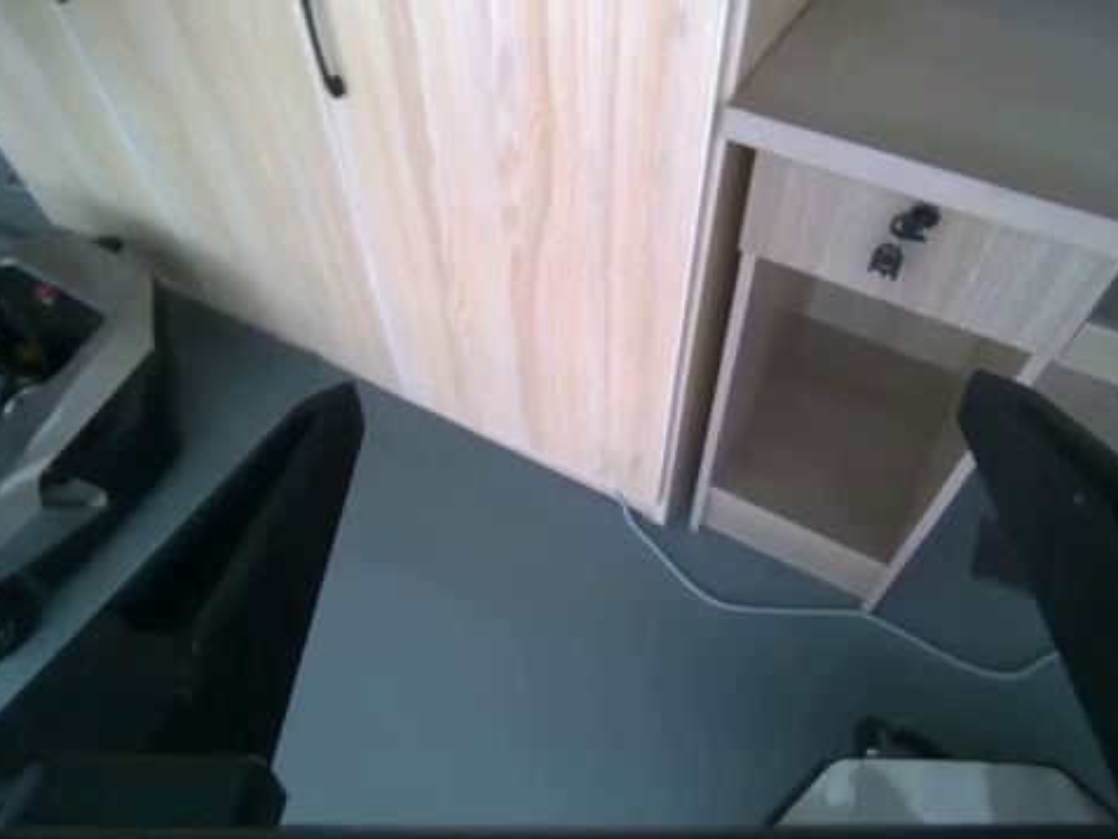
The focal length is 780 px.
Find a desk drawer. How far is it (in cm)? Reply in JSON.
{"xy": [999, 282], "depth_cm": 65.2}
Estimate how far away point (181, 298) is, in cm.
145.3
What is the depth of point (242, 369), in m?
1.332
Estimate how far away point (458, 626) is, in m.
1.100
